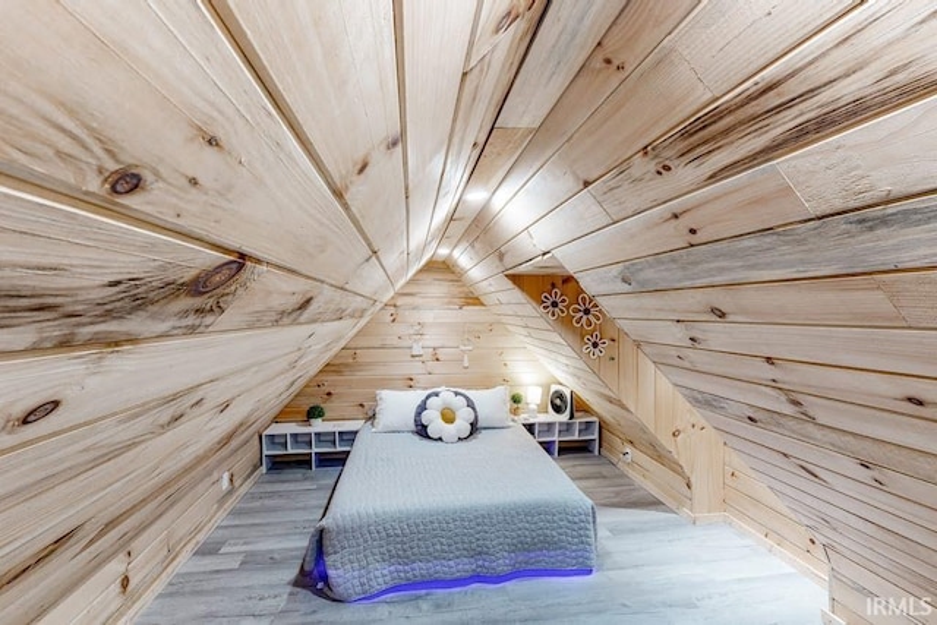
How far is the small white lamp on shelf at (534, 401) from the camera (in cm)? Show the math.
Opposite edges: (534, 385), (534, 417)
True size ≈ 30.5 cm
Apparent size = 417 − 385 = 32 px
Focal length ≈ 450 px
Distance = focal length × true size / apparent size = 450 × 30.5 / 32 = 428.9 cm
